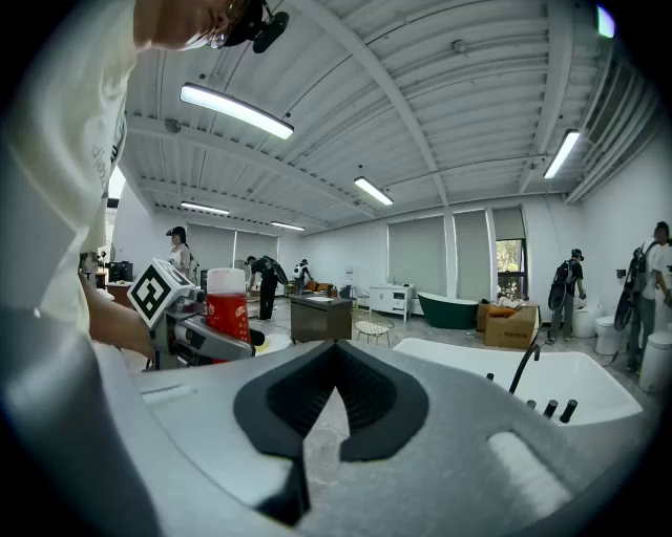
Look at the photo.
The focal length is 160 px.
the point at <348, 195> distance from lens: 3.22 m.
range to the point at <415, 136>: 1.41 m.
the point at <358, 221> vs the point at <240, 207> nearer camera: The point at <240, 207>.
